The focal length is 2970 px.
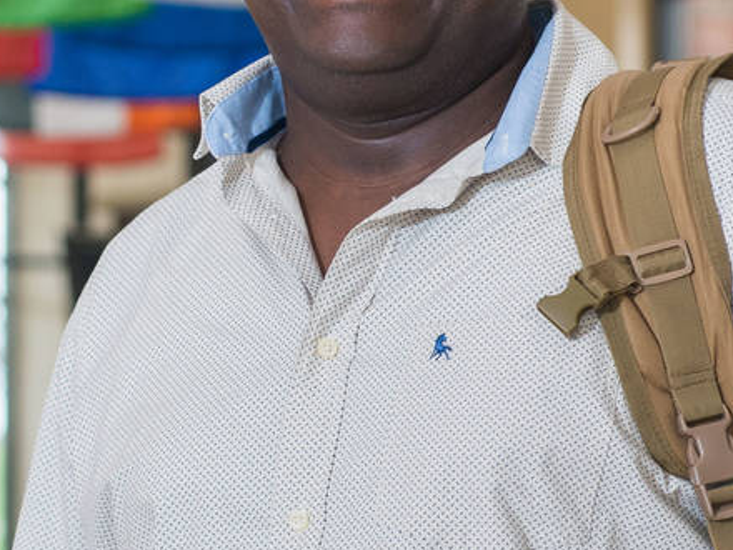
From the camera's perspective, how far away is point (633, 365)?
1657 millimetres

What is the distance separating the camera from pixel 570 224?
1.71 metres

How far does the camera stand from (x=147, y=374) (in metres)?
1.88

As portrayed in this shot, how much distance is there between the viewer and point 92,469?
1.92 m

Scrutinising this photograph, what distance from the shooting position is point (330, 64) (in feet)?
5.95

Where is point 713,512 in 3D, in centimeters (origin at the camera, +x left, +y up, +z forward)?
(-19, -13, 165)

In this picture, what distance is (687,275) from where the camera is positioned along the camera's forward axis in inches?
64.7

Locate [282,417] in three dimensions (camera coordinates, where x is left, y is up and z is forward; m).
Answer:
(0.05, -0.09, 1.79)

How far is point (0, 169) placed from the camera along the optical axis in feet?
55.0

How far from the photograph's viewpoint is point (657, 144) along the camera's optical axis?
65.8 inches

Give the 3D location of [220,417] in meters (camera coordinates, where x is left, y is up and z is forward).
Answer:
(0.09, -0.09, 1.82)

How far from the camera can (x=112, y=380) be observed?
6.30 ft
